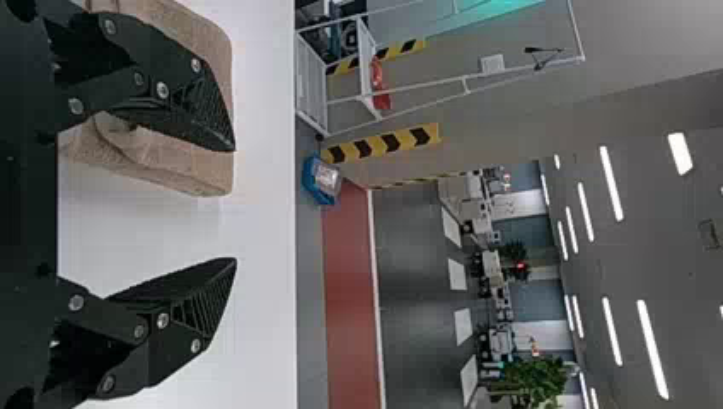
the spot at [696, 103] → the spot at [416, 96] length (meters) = 1.53
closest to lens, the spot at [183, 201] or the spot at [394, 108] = spot at [183, 201]
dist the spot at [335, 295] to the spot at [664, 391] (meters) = 5.07
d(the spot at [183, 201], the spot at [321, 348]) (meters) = 2.09
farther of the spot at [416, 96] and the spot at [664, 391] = spot at [664, 391]
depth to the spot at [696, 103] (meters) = 2.02
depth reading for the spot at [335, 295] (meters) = 2.54
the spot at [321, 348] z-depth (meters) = 2.27
